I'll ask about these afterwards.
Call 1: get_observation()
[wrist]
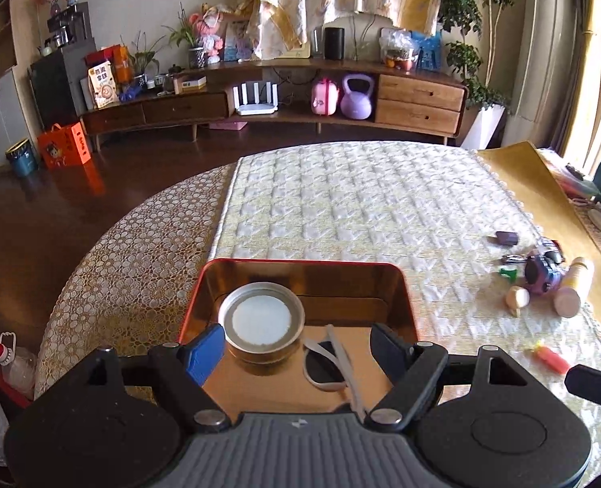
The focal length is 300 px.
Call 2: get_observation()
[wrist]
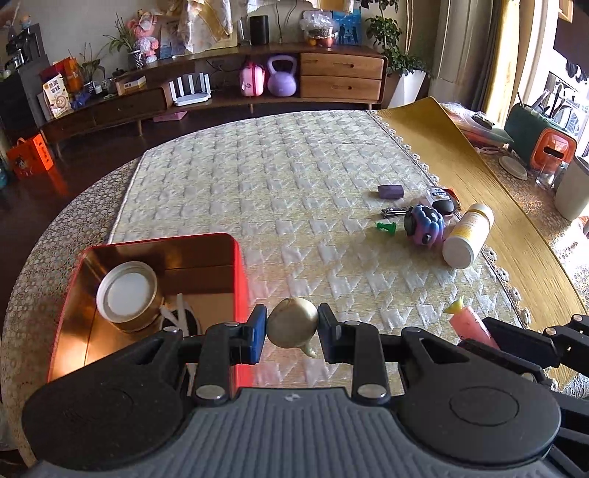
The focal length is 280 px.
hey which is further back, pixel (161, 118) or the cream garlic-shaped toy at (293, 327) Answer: pixel (161, 118)
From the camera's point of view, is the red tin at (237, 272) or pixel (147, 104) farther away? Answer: pixel (147, 104)
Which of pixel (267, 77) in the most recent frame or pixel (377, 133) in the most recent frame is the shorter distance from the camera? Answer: pixel (377, 133) in the most recent frame
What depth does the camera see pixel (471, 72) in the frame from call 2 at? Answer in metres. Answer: 1.192 m
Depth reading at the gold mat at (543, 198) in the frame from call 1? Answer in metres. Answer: 0.484 m
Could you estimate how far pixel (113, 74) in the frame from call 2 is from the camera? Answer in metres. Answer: 1.346 m
